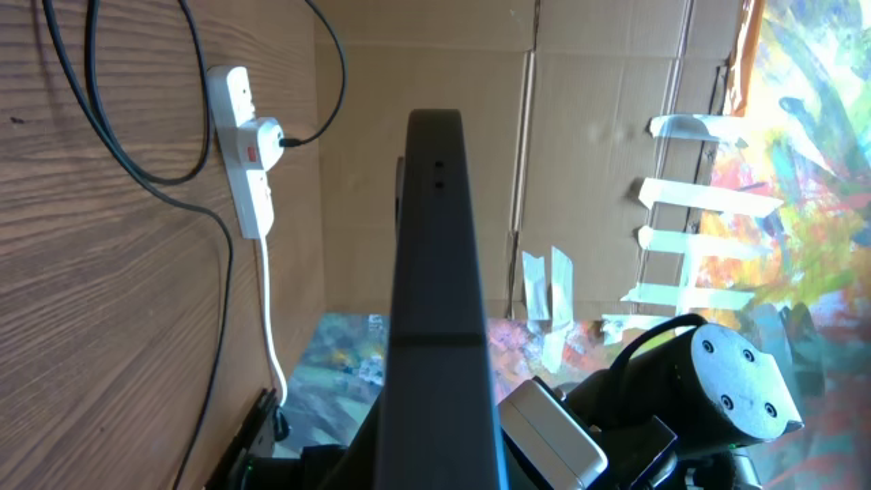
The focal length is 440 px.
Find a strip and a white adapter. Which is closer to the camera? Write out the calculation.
Strip: at (660, 191), depth ≈ 100.2 cm
White adapter: at (249, 134), depth ≈ 47.8 cm
Compare the depths: 47.8 < 100.2
Closer: white adapter
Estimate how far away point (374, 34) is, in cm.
88.5
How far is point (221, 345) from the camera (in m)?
0.512
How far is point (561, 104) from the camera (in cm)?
94.2
